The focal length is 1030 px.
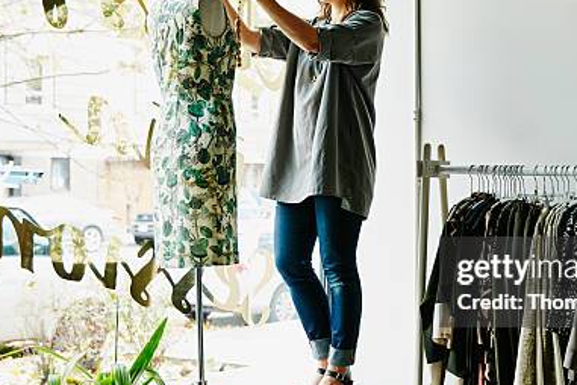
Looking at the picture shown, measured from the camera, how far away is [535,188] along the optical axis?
323cm

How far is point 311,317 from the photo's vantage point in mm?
3054

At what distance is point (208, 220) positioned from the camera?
8.50ft

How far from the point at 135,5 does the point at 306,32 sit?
526 mm

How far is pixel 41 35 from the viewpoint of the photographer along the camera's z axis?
2.76m

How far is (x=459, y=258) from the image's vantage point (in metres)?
2.92

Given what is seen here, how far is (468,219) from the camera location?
9.67 ft

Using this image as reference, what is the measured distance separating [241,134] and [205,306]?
0.61m

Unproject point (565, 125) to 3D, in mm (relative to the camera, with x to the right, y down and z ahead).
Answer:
(886, -215, 3237)

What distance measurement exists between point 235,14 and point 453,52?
94 cm

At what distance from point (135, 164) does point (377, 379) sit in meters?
1.29

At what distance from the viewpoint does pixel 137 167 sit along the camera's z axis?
302 cm

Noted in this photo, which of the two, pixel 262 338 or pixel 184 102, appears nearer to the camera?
pixel 184 102

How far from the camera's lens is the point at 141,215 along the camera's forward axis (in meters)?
3.03

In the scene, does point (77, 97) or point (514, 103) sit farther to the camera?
point (514, 103)

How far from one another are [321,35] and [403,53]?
2.77ft

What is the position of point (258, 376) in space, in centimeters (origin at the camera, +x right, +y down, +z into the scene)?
(-10, 62, 349)

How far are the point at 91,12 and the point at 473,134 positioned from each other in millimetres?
1338

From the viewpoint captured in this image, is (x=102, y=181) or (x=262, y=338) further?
(x=262, y=338)

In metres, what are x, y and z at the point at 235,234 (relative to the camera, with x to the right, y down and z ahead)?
(-0.14, 0.11, 2.68)

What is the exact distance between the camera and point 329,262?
2996 mm
